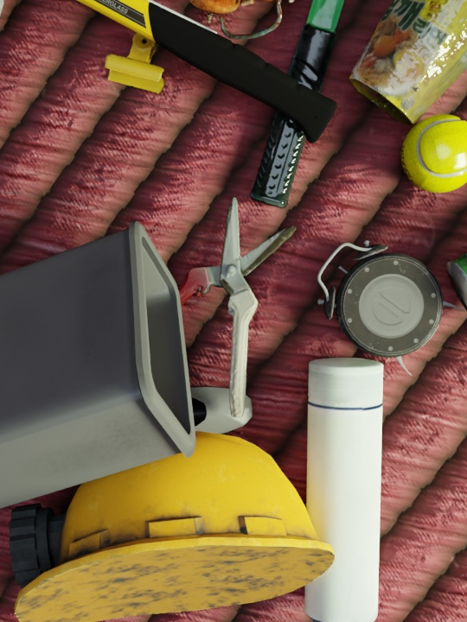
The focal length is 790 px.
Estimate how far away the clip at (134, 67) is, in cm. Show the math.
Edge pixels: (137, 33), (137, 88)
Physical span ≈ 4.9 cm
Apparent span = 88 - 33 = 55 px
Depth = focal length * physical span / apparent span = 790 * 4.9 / 55 = 70.4 cm
